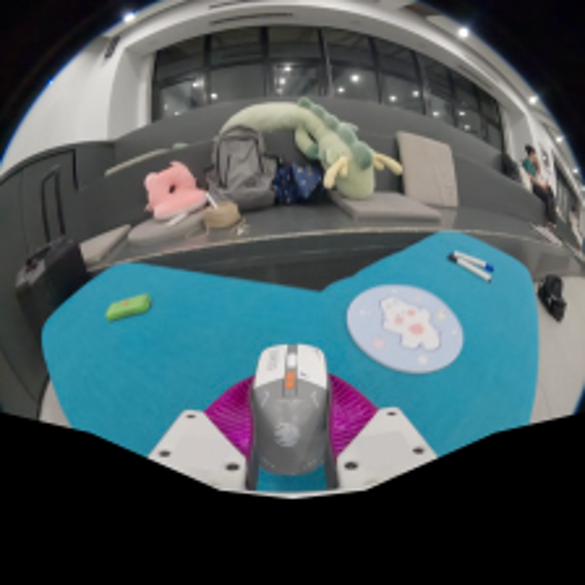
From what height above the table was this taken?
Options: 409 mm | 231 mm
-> 231 mm
